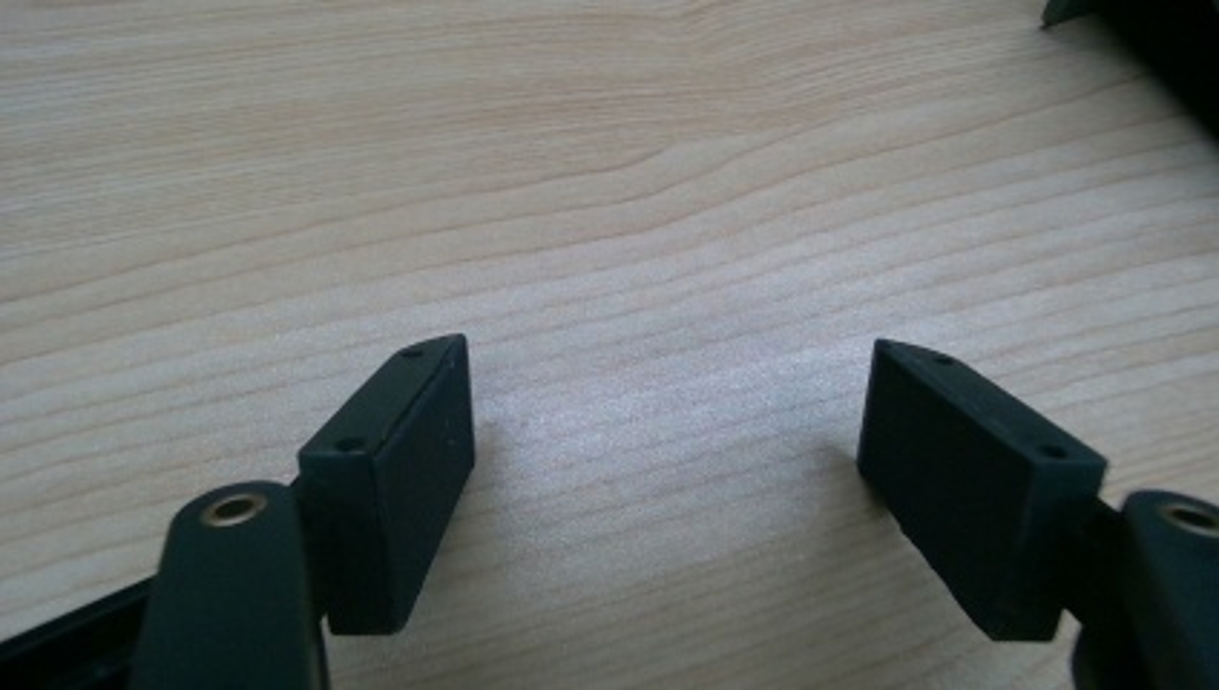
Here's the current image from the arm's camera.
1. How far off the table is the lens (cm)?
approximately 10.8 cm
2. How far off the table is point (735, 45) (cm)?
approximately 0.0 cm
